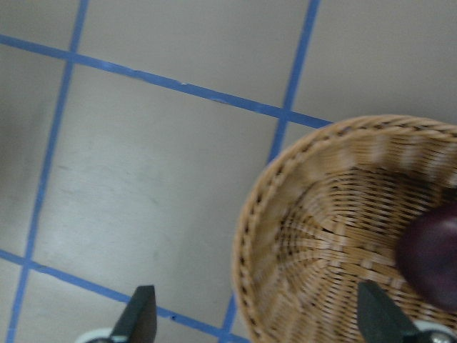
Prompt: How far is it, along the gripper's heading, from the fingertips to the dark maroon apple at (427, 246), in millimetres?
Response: Approx. 112 mm.

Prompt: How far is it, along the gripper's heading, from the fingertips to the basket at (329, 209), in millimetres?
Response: Approx. 157 mm.

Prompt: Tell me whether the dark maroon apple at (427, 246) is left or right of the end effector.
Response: Right.

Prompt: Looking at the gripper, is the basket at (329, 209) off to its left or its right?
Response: Right.

